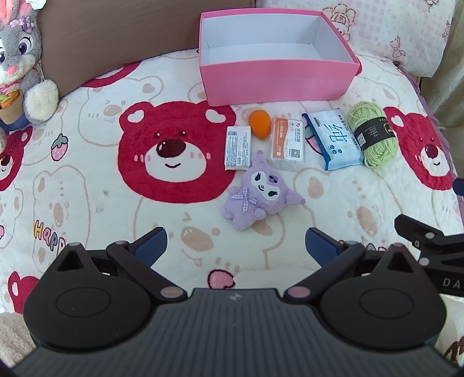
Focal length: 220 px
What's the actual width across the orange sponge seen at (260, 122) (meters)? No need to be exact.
0.04
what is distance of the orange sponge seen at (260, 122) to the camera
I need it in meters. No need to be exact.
0.36
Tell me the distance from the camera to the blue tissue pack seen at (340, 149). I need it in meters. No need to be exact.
0.34
